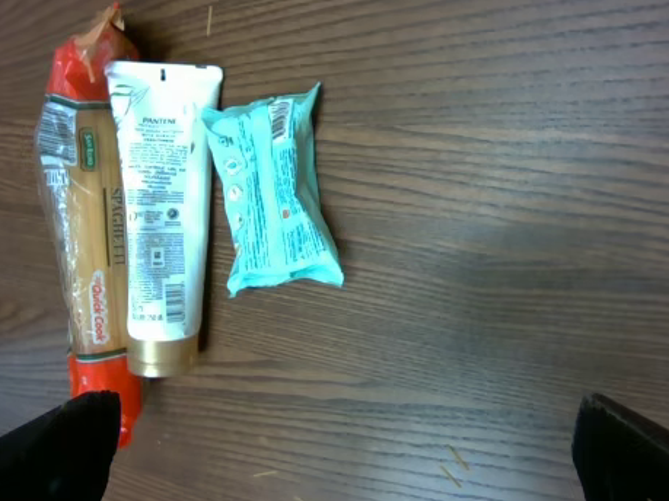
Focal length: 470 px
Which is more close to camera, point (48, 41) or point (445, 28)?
point (445, 28)
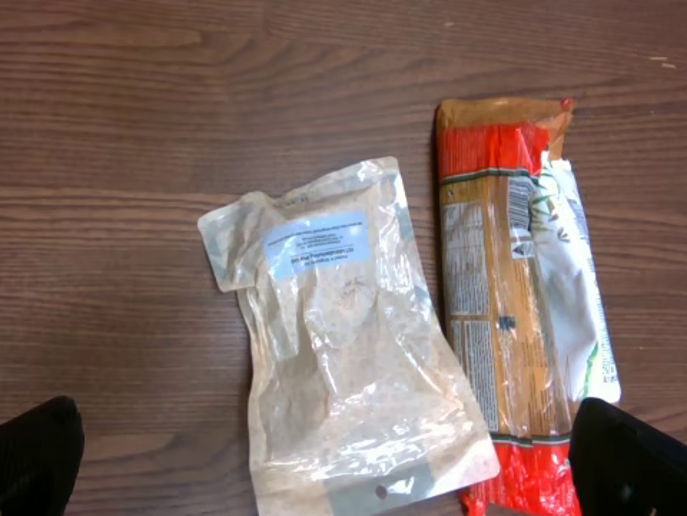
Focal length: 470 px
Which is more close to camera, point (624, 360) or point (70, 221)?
point (70, 221)
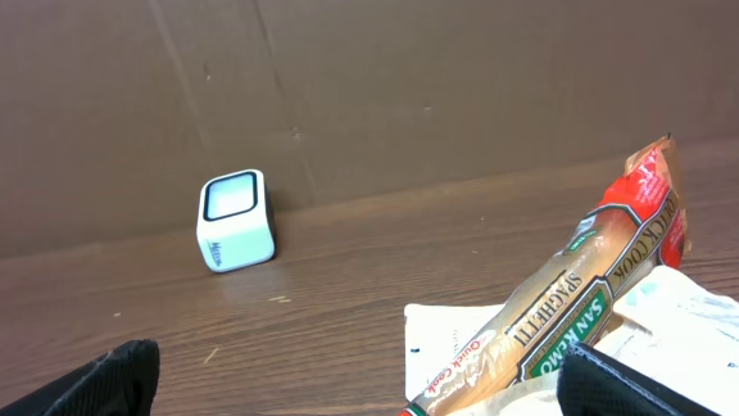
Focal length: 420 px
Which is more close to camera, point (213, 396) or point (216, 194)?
point (213, 396)
